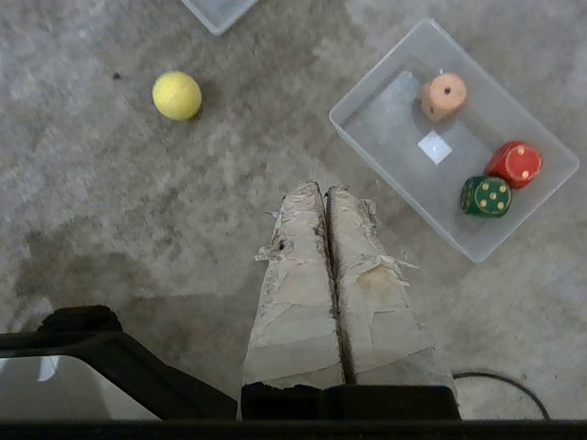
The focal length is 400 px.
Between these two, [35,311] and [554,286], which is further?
[35,311]

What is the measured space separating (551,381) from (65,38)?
878mm

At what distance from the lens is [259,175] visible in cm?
57.8

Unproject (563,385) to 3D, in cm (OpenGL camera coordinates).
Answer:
(37.5, -23.0, -54.4)

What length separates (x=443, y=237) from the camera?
0.558 m

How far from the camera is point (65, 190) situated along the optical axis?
59.9cm

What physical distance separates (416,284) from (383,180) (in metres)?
0.156

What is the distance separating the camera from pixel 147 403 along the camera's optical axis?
13.52 inches

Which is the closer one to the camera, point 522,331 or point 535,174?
point 535,174

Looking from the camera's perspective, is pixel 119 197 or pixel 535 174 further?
pixel 119 197

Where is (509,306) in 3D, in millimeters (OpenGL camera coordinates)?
(302, -121, -550)

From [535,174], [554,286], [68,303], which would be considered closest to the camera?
[535,174]

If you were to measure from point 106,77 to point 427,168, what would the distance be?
0.500m

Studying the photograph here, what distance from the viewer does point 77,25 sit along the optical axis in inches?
23.71

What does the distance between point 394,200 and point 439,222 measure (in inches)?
2.80

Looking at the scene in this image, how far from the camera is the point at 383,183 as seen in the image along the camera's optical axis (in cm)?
56.6

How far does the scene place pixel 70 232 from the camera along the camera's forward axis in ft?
1.961

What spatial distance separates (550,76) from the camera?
552mm

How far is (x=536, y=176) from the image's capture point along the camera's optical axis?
0.508 metres

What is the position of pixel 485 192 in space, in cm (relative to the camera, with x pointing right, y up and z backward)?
(24.4, 3.6, -50.3)

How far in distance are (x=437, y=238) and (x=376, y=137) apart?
0.169 m

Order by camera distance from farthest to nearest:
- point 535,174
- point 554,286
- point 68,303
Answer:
point 68,303, point 554,286, point 535,174

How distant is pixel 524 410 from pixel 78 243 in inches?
27.41
